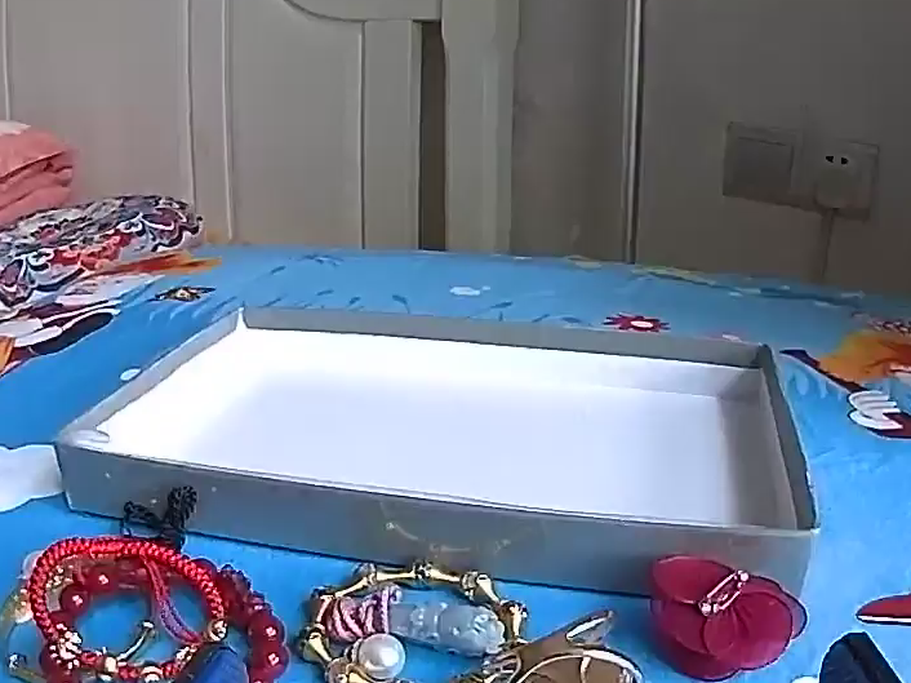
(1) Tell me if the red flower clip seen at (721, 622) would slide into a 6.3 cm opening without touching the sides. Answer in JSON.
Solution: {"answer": true}
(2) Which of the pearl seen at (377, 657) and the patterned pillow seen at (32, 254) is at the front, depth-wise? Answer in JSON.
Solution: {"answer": "pearl"}
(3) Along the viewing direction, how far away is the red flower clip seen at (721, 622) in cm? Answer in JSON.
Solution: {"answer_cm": 22.6}
